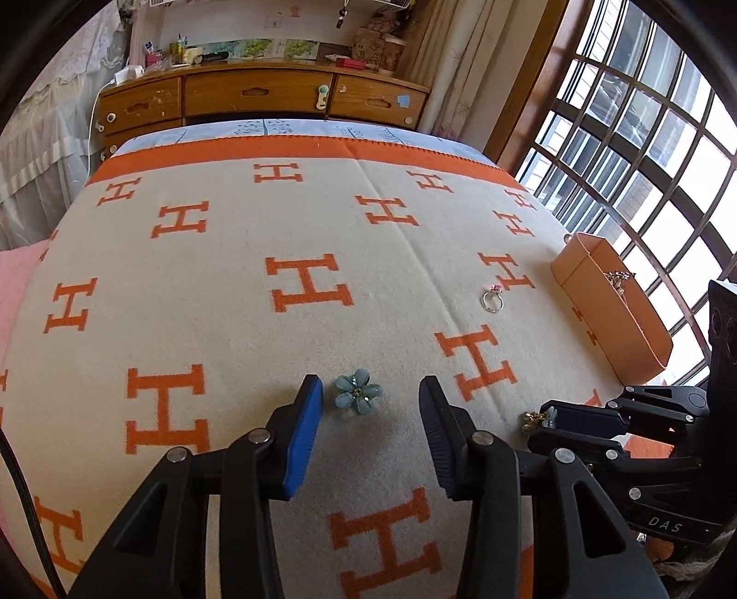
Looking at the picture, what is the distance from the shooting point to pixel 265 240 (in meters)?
0.180

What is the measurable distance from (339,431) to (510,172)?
1005 millimetres

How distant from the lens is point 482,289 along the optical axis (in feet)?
0.666

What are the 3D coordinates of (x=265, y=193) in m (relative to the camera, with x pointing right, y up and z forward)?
(-0.087, 0.101, 0.215)

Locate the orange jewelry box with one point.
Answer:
(613,317)

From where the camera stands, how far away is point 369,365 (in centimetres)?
14.4

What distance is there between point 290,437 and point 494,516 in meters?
0.060

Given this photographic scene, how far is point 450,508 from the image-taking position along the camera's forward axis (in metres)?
0.105

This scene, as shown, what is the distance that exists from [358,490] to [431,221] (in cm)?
22.1

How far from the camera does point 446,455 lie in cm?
7.7

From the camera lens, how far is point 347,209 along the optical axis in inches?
8.81

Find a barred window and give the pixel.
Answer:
(644, 148)

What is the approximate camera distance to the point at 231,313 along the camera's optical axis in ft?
0.465

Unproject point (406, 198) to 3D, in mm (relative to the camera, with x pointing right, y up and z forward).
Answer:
(39, 113, 262)

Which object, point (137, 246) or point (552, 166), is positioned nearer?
point (137, 246)

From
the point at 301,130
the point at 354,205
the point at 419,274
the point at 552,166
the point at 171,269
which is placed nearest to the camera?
the point at 171,269

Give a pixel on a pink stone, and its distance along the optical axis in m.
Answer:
[491, 299], 0.199 m

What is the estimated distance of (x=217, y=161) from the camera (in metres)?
0.239

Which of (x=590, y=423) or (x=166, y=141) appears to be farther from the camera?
(x=166, y=141)

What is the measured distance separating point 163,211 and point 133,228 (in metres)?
0.030

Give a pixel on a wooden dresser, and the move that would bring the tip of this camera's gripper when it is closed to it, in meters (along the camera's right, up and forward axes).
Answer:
[257,98], offset (-0.348, 0.717, 0.533)
